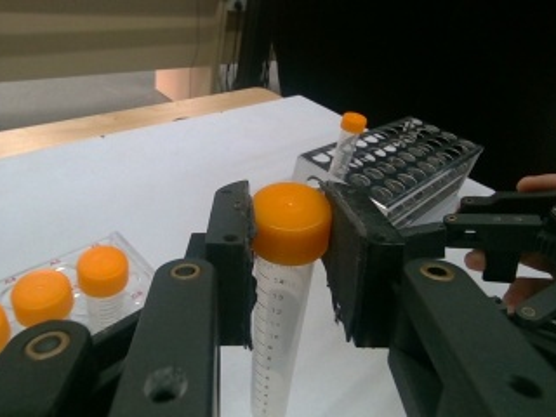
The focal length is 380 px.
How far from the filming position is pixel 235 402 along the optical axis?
0.242 m

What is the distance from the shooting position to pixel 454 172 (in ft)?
1.440

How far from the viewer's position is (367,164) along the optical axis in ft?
1.252

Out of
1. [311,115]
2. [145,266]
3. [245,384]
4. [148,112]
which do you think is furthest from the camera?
[311,115]

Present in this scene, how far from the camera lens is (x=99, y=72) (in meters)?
1.536

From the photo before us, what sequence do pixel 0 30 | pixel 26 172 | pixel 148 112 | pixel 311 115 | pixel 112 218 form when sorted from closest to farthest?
pixel 112 218, pixel 26 172, pixel 148 112, pixel 311 115, pixel 0 30

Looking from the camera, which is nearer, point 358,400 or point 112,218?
point 358,400

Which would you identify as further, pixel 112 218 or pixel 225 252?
pixel 112 218

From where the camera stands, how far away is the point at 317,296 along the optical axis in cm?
33.1

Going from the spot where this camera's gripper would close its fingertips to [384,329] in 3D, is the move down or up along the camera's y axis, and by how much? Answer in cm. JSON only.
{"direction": "down", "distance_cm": 2.4}

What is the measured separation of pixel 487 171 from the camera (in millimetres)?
1100

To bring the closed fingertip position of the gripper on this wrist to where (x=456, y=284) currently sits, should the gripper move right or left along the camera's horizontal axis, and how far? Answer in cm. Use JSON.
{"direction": "right", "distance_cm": 3.1}

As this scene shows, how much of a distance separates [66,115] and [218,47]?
85.3 centimetres

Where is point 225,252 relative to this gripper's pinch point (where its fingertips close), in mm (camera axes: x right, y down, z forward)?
(-12, 7, -36)

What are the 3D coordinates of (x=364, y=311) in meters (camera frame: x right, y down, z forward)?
(0.018, 0.022, 0.082)

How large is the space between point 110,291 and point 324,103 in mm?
1444

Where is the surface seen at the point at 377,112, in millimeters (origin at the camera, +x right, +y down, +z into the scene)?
(337, -329, 1315)

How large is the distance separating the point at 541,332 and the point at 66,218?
1.170ft

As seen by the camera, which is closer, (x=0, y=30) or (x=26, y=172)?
(x=26, y=172)

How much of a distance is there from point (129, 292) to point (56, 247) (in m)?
0.150

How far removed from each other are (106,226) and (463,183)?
1.434ft

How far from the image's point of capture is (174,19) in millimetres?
1624

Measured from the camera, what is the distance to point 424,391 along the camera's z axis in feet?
0.224

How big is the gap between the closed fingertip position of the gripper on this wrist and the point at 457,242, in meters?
0.166

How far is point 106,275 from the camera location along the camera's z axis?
150mm

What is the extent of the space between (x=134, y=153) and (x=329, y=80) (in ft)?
3.729

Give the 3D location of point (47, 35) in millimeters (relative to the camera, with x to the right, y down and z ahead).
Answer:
(-858, -646, 1333)
